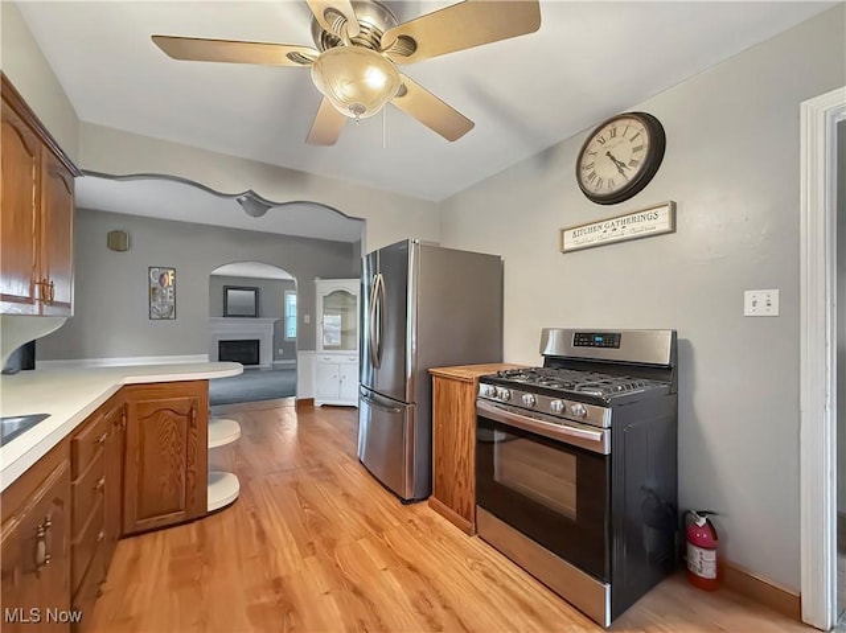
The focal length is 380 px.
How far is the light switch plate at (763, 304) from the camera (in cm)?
163.5
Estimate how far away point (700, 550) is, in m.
1.699
